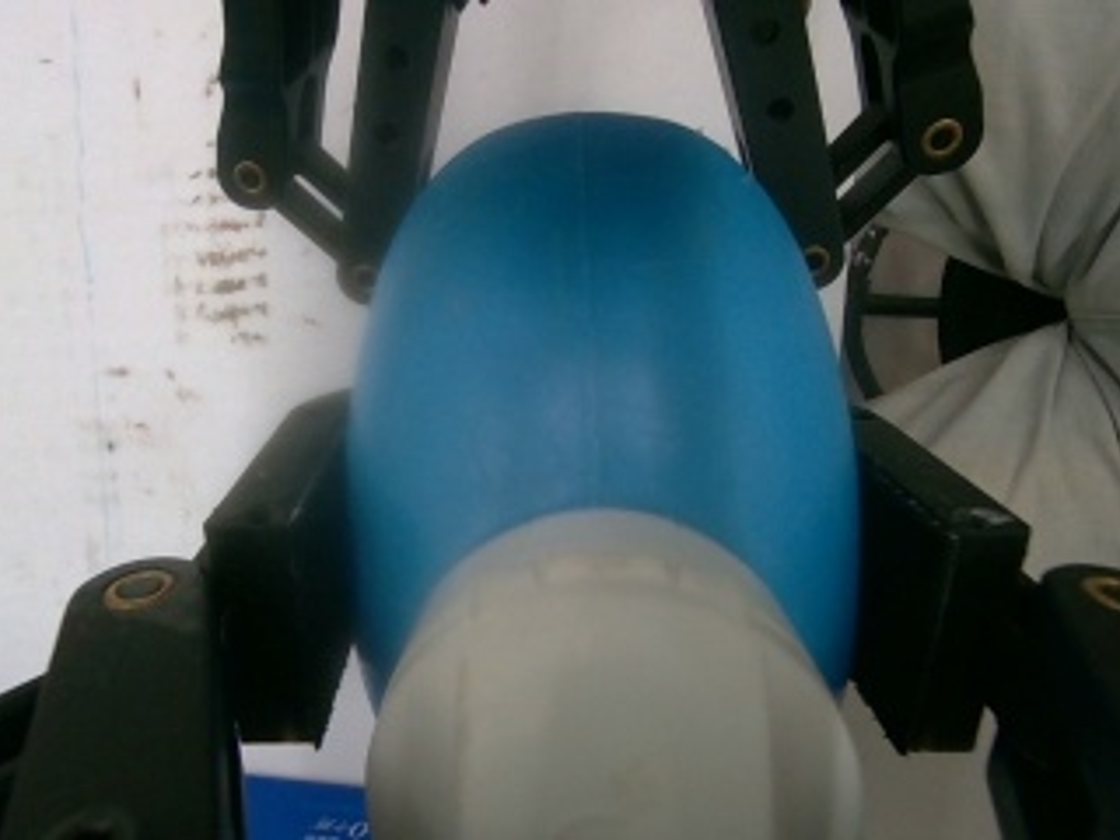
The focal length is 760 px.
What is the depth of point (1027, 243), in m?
0.419
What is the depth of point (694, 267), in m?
0.075
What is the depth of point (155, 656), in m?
0.063
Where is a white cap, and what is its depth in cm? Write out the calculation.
Location: (610, 708)
Edges: (397, 675), (817, 675)
Span in the image = 817 - 397 = 420 px
True span ≈ 3.2 cm
Distance from the camera = focal length · true span / span in the image = 760 · 3.2 / 420 = 5.8 cm
